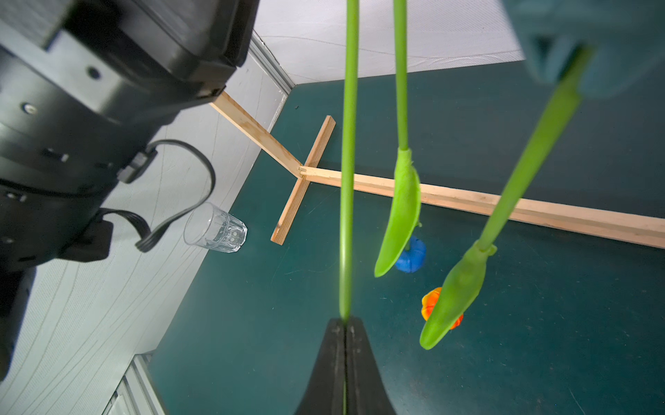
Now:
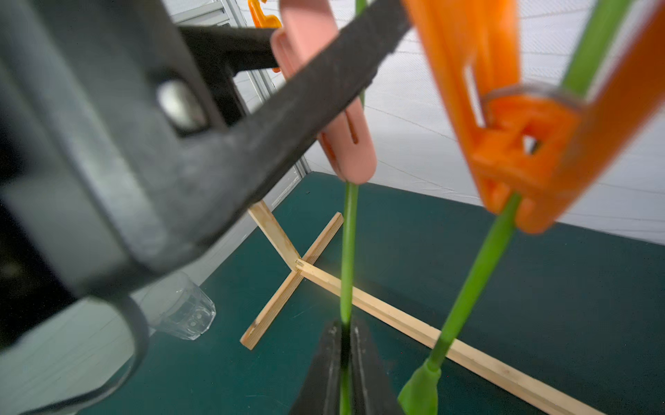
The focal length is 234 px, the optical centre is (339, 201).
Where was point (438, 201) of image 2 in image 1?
[425, 74]
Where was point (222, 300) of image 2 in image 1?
[249, 219]
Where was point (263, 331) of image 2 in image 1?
[287, 229]
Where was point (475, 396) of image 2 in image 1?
[460, 226]
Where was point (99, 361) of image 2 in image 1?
[176, 282]
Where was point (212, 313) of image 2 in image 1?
[244, 230]
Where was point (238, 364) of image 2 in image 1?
[275, 256]
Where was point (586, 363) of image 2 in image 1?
[556, 177]
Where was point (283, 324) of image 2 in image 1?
[302, 221]
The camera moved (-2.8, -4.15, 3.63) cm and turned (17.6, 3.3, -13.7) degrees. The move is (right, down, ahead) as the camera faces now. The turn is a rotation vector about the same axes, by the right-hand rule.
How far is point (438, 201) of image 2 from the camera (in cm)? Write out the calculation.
In image 1: (425, 74)
Lens distortion: small, but non-square pixels can throw off triangulation
Estimated depth ~ 49.1 cm
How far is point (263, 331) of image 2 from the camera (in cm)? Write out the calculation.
In image 1: (287, 229)
Lens distortion: small, but non-square pixels can throw off triangulation
Estimated depth ~ 38.3 cm
